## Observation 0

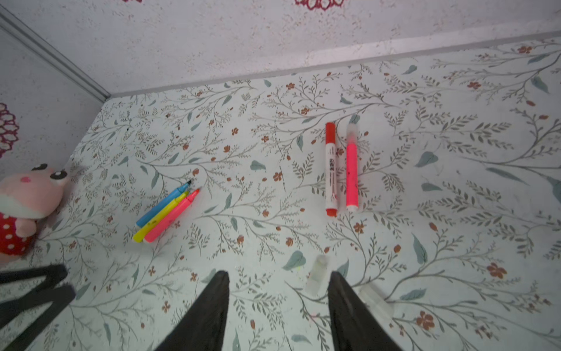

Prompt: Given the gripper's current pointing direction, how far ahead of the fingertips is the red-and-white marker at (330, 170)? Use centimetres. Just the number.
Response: 20.0

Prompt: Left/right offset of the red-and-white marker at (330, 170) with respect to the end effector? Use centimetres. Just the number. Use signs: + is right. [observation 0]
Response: +8.2

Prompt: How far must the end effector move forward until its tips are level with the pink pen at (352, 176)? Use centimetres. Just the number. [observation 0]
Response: 18.5

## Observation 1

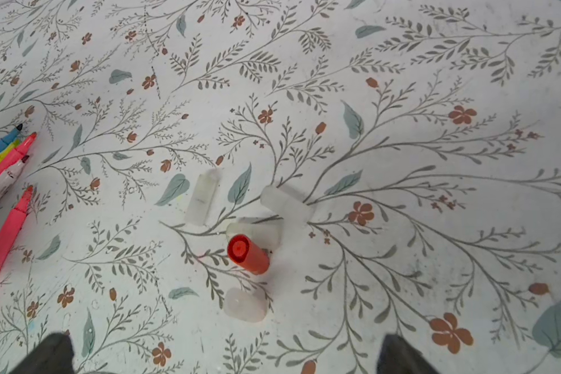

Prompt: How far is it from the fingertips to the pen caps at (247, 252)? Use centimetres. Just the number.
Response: 13.8

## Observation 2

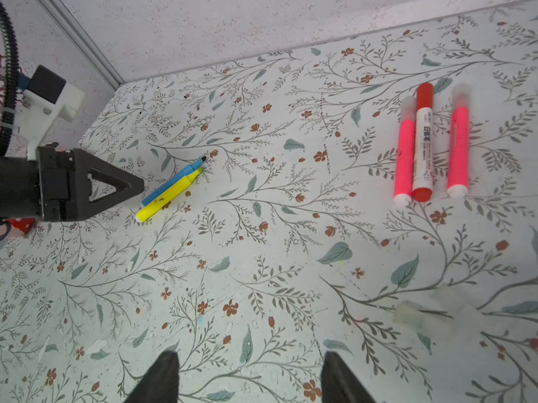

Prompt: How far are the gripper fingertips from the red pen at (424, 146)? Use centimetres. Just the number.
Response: 27.2

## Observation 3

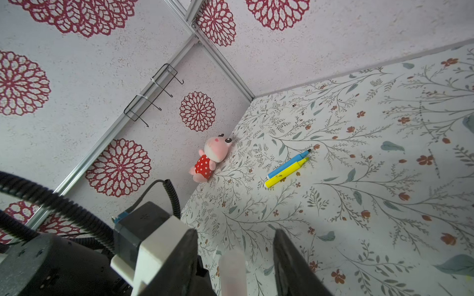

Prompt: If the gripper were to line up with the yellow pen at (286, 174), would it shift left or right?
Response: right

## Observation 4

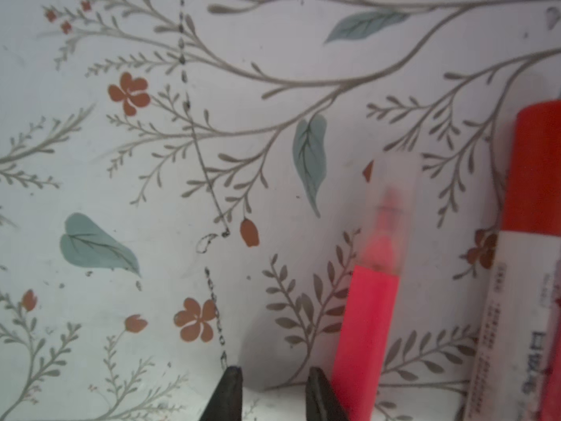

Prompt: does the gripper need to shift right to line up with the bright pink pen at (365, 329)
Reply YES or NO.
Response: YES.

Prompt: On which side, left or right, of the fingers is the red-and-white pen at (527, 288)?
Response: right

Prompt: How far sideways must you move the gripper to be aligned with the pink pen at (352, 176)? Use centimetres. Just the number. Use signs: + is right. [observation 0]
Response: +10.9

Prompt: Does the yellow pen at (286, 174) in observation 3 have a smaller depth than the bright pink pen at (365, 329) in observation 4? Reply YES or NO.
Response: NO.

